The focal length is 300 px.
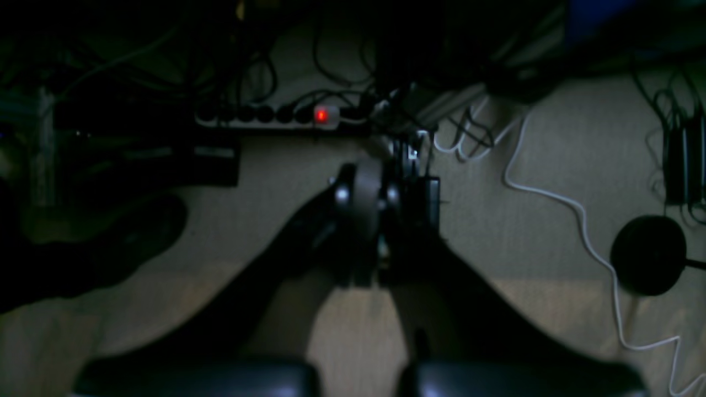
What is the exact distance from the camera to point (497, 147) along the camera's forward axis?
80.3cm

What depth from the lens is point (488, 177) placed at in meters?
0.804

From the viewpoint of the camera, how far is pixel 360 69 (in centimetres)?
75.0

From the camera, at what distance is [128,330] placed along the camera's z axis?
760mm

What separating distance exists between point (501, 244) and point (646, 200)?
429 millimetres

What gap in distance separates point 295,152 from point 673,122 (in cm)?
103.1

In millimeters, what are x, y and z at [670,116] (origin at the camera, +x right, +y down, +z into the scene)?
(858, -235, 809)

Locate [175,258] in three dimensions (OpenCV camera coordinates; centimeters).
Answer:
(-46.7, 14.6, 75.7)

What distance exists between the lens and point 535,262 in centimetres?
81.5

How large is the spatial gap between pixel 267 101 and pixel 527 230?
0.762m

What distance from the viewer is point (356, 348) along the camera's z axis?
2.494 feet

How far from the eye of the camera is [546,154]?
797mm

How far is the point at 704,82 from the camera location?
0.808 meters

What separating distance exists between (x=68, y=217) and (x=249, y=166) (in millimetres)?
442

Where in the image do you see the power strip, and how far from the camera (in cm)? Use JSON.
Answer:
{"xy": [321, 115], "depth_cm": 66.6}
